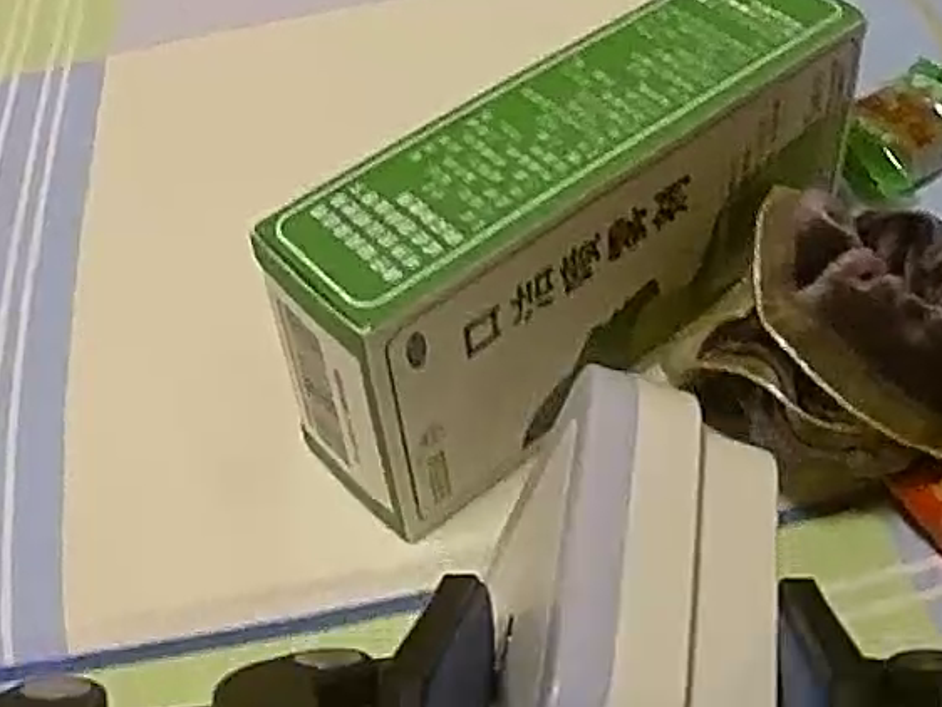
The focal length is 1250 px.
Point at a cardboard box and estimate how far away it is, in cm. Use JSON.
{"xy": [550, 227], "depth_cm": 19.2}
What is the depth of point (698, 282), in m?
0.233
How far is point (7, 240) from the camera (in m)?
0.261
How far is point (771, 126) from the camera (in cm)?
22.3
